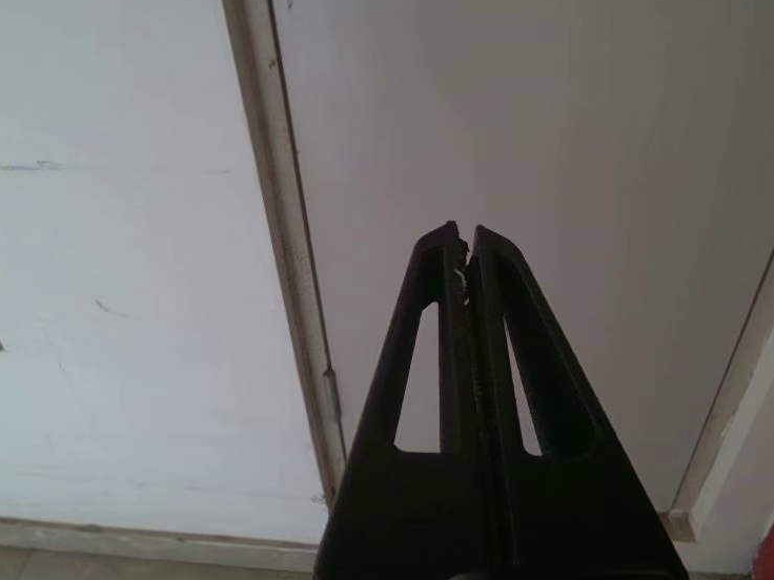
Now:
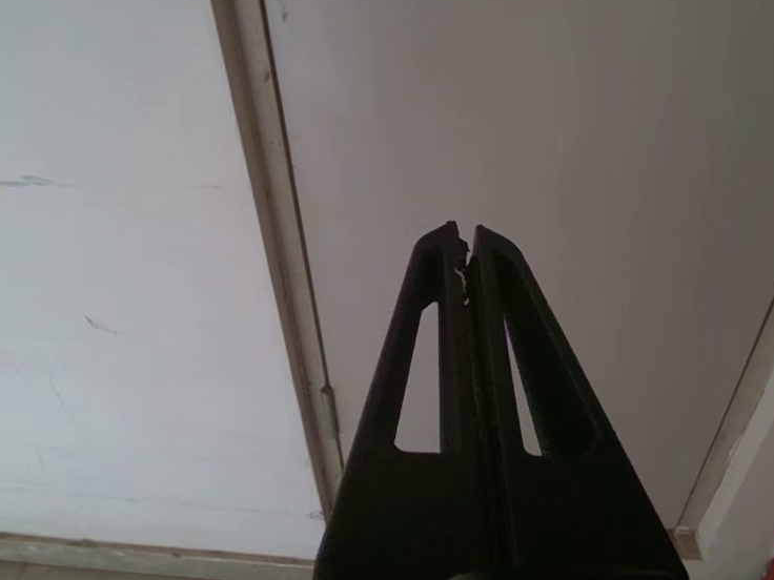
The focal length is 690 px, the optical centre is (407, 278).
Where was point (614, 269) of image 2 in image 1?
[607, 252]
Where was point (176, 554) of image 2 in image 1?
[180, 539]
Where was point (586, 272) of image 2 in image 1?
[580, 255]
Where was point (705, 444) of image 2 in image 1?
[697, 426]
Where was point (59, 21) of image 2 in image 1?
[74, 10]
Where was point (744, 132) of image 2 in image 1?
[730, 117]
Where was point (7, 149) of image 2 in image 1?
[22, 135]
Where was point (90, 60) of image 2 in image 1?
[104, 47]
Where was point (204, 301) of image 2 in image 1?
[210, 284]
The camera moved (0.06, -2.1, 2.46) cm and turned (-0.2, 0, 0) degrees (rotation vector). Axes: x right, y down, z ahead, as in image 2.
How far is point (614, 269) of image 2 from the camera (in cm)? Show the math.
Same point in image 1: (607, 252)
Lens distortion: small
Without the rotation = (607, 252) rotated by (0.2, 0, 0) degrees = (607, 250)
Shift in y = 250 - 269 = -19 px
Pixels from centre = 250 - 278 = -28 px
Depth = (focal length * move down - pixels from centre * move ahead) / shift = (690 * (-2.1) - (-28) * 2.46) / (-19) = (-1449 - (-68.88)) / (-19) = -1380.12 / (-19) = 72.6 cm
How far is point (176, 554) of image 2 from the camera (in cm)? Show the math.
Same point in image 1: (180, 539)
Lens distortion: small
Without the rotation = (180, 539) rotated by (0.2, 0, 0) degrees = (180, 536)
Shift in y = 536 - 554 = -18 px
Pixels from centre = 536 - 278 = 258 px
Depth = (focal length * move down - pixels from centre * move ahead) / shift = (690 * (-2.1) - 258 * 2.46) / (-18) = (-1449 - 634.68) / (-18) = -2083.68 / (-18) = 115.8 cm
